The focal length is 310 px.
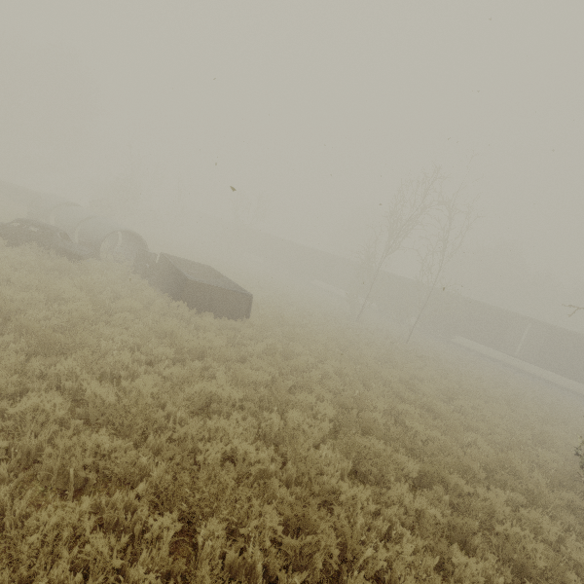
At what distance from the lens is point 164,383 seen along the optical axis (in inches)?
262

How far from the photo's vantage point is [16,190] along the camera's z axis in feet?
78.5

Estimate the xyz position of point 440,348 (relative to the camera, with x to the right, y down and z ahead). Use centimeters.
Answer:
(1260, 485, 2644)

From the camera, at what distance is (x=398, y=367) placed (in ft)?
45.5

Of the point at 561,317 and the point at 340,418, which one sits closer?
the point at 340,418

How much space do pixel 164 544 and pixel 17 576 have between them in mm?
1159

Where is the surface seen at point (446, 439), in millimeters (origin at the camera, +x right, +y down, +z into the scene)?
(4056, 3881, 8173)

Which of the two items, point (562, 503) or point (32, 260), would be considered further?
point (32, 260)

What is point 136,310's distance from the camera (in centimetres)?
965

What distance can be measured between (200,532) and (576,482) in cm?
1093

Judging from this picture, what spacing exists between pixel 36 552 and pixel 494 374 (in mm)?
26411

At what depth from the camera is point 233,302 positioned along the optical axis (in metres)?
13.0

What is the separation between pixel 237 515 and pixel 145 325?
6676mm

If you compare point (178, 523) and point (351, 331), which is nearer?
point (178, 523)

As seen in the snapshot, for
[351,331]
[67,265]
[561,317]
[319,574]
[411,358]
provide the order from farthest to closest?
[561,317]
[351,331]
[411,358]
[67,265]
[319,574]

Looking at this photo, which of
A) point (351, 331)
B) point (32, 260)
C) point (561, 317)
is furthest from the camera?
point (561, 317)

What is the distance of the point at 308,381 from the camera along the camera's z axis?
9.12m
